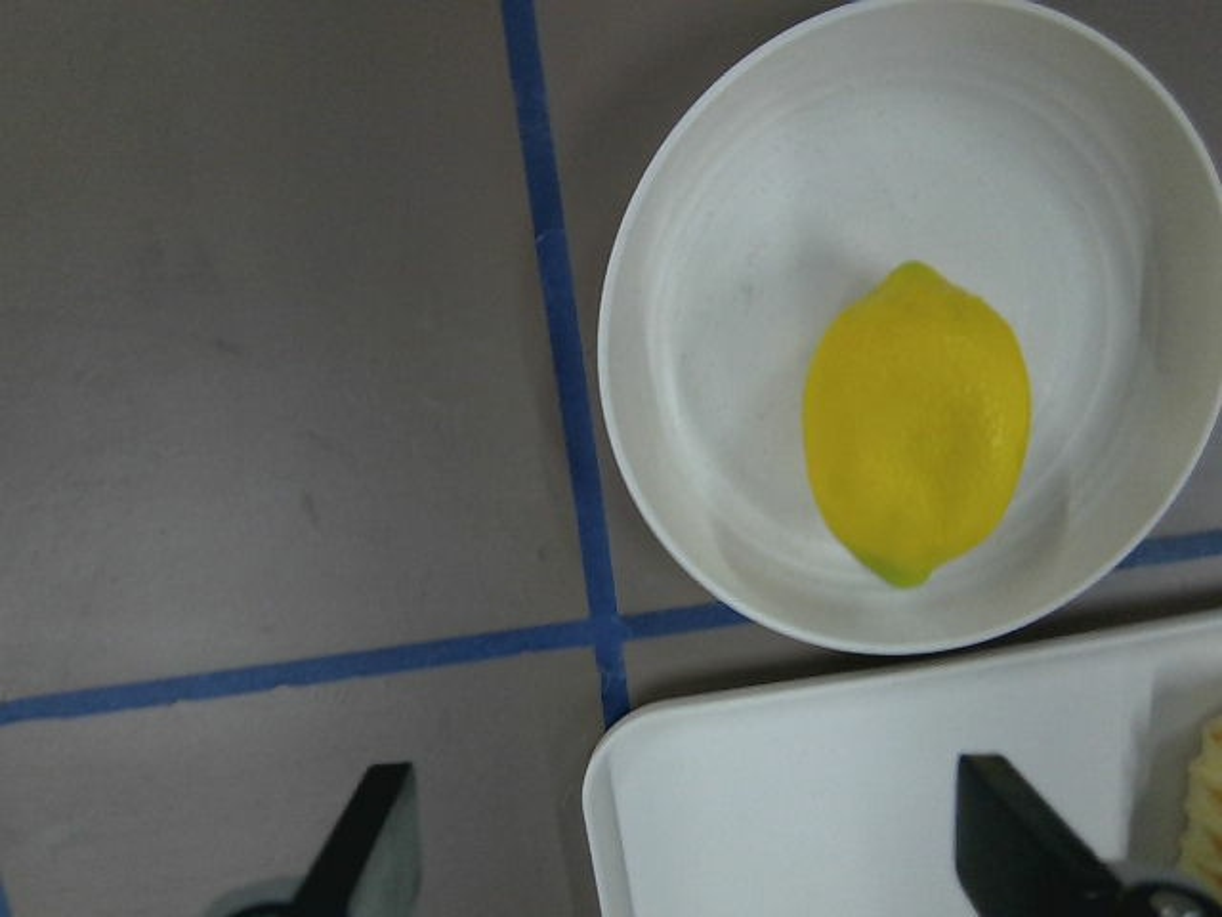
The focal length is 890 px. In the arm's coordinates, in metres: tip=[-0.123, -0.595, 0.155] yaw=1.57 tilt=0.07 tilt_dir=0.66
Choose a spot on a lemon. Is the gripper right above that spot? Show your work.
Lemon: at (919, 390)
Going straight down, the gripper lands at: (630, 554)
Gap right in the picture: about 0.073 m
Gap up in the picture: about 0.061 m
Picture right, in the arm's axes = (cos(yaw), sin(yaw)) = (cos(1.57), sin(1.57)) = (0.001, 1.000)
Picture up, in the arm's axes = (-sin(yaw), cos(yaw)) = (-1.000, 0.001)
Move = gap right * picture right + gap up * picture up = 0.073 * (0.001, 1.000) + 0.061 * (-1.000, 0.001) = (-0.061, 0.073) m
Target = tip + move = (-0.123, -0.595) + (-0.061, 0.073) = (-0.184, -0.522) m
Length of the move = sqrt((-0.061)^2 + 0.073^2) = 0.095 m
Lined up (within 0.02 m)? 0.095 >= 0.02, so no
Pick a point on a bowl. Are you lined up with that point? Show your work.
Bowl: at (986, 142)
Going straight down, the gripper lands at: (630, 554)
Gap right in the picture: about 0.112 m
Gap up in the picture: about 0.133 m
Picture right, in the arm's axes = (cos(yaw), sin(yaw)) = (cos(1.57), sin(1.57)) = (0.001, 1.000)
Picture up, in the arm's axes = (-sin(yaw), cos(yaw)) = (-1.000, 0.001)
Move = gap right * picture right + gap up * picture up = 0.112 * (0.001, 1.000) + 0.133 * (-1.000, 0.001) = (-0.133, 0.112) m
Target = tip + move = (-0.123, -0.595) + (-0.133, 0.112) = (-0.256, -0.483) m
Length of the move = sqrt((-0.133)^2 + 0.112^2) = 0.174 m
Lined up (within 0.02 m)? 0.174 >= 0.02, so no
